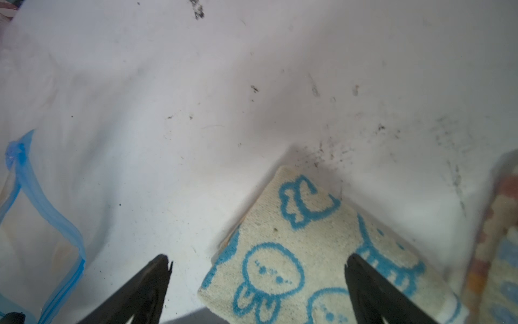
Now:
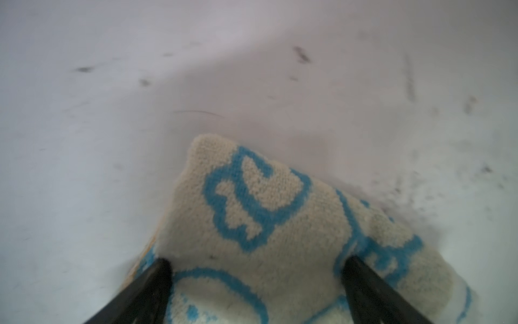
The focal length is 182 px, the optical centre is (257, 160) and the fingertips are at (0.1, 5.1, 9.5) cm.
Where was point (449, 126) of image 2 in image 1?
[345, 105]
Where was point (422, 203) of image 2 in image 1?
[340, 156]
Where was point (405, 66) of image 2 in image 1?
[310, 79]
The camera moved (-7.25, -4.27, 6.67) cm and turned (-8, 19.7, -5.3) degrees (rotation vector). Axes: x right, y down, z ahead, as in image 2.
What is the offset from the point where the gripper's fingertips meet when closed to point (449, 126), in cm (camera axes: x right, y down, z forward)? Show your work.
Match in image 1: (345, 105)
Lens distortion: small
With the camera's turn undone = (345, 105) rotated by (8, -19.7, 5.3) degrees = (284, 88)
Disparity in x = 284 − 449 = -165 px
Pixels from centre = 284 − 257 = 27 px
Depth = (focal length × move right − pixels from centre × move ahead) ÷ disparity = (182 × (-7.25) − 27 × 6.67) ÷ (-165) = (-1319.5 − 180.09) ÷ (-165) = -1499.59 ÷ (-165) = 9.1 cm
Right of the camera = (x − centre x) × depth ÷ focal length = (449 − 257) × 9.1 ÷ 182 = 9.6 cm
Down from the camera = (y − centre y) × depth ÷ focal length = (126 − 160) × 9.1 ÷ 182 = -1.7 cm
Offset = (right, down, depth) − fingertips = (9.6, -1.7, 9.1) − (0.1, 5.1, 9.5) = (9.5, -6.8, -0.4) cm
Between the fingers? no
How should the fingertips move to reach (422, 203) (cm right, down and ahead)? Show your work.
Match in image 1: (340, 156)
Lens distortion: small
With the camera's turn undone = (340, 156) rotated by (8, -19.7, 5.3) degrees = (274, 136)
Disparity in x = 274 − 422 = -148 px
Pixels from centre = 274 − 257 = 17 px
Depth = (focal length × move right − pixels from centre × move ahead) ÷ disparity = (182 × (-7.25) − 17 × 6.67) ÷ (-148) = (-1319.5 − 113.39) ÷ (-148) = -1432.89 ÷ (-148) = 9.7 cm
Right of the camera = (x − centre x) × depth ÷ focal length = (422 − 257) × 9.7 ÷ 182 = 8.8 cm
Down from the camera = (y − centre y) × depth ÷ focal length = (203 − 160) × 9.7 ÷ 182 = 2.3 cm
Offset = (right, down, depth) − fingertips = (8.8, 2.3, 9.7) − (0.1, 5.1, 9.5) = (8.7, -2.8, 0.2) cm
Between the fingers? no
